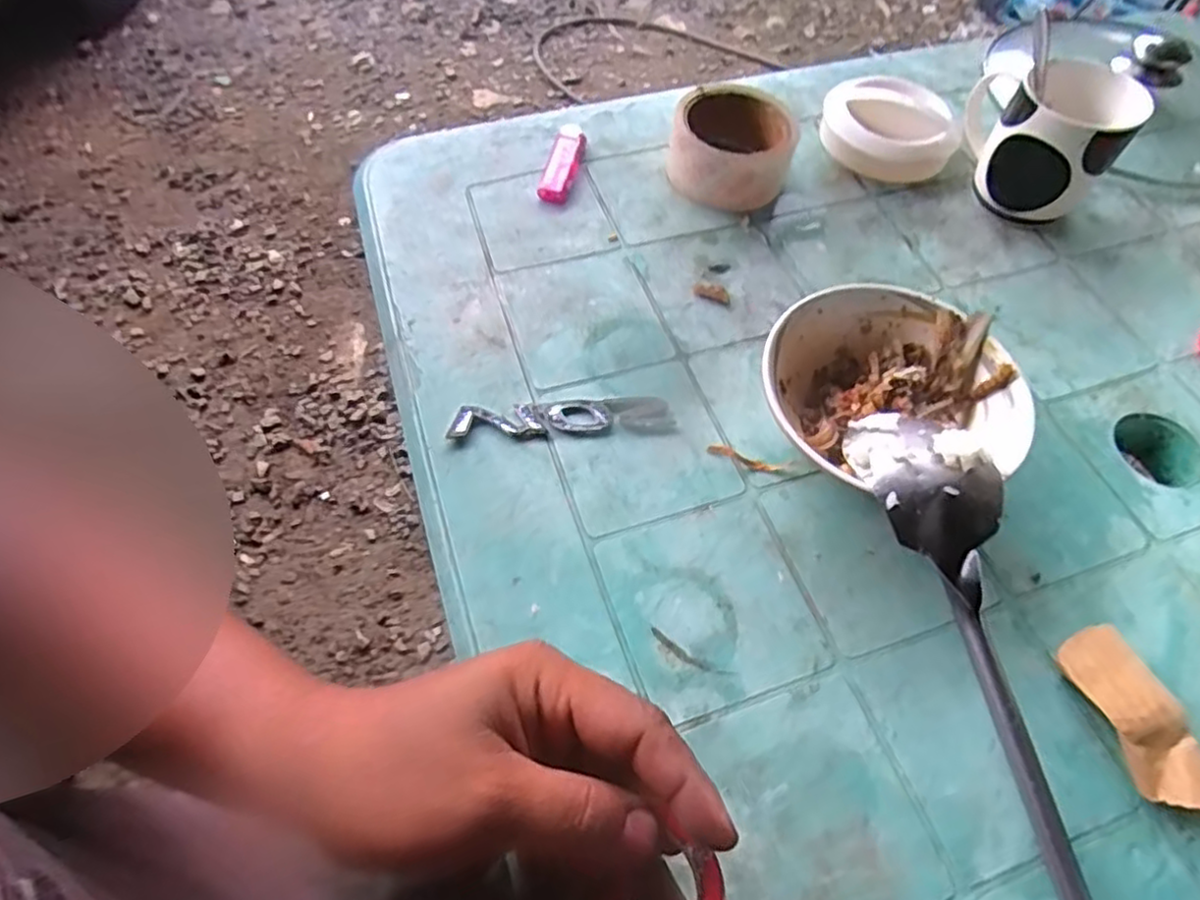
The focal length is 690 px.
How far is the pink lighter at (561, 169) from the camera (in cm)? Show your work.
Edge pixels: (577, 124), (548, 203)
Actual size: about 6.7 cm
Size in pixels = sqrt((577 - 548)^2 + (203 - 124)^2) = 84 px
Distance = focal length * actual size / size in pixels = 690 * 6.7 / 84 = 55.0 cm
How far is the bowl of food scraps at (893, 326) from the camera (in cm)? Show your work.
Edge pixels: (763, 389), (1031, 391)
Actual size: about 16.2 cm
Size in pixels = sqrt((1031 - 763)^2 + (391 - 389)^2) = 268 px
Distance = focal length * actual size / size in pixels = 690 * 16.2 / 268 = 41.7 cm
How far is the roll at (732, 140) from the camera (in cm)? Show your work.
Edge pixels: (668, 142), (798, 142)
Actual size: about 10.3 cm
Size in pixels = 798 - 668 = 130 px
Distance = focal length * actual size / size in pixels = 690 * 10.3 / 130 = 54.7 cm
